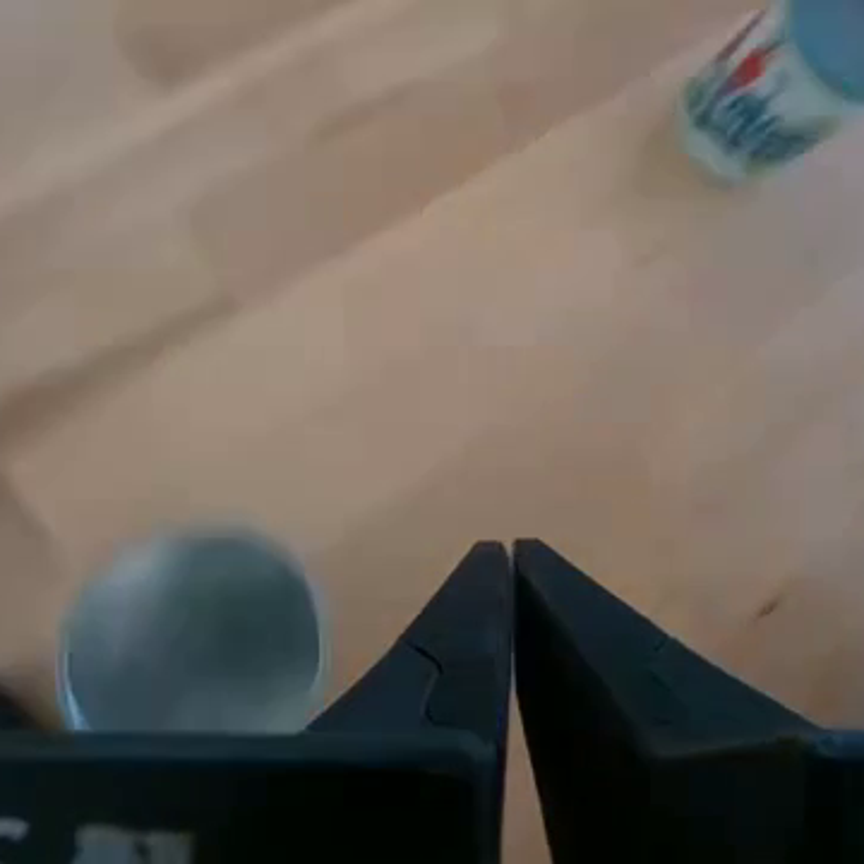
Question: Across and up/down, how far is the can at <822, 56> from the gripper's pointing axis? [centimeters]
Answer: 15 centimeters right and 9 centimeters up

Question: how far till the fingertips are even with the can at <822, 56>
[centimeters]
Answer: 25 centimeters

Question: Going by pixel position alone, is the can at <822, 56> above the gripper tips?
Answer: yes

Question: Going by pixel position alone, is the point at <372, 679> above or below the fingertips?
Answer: below

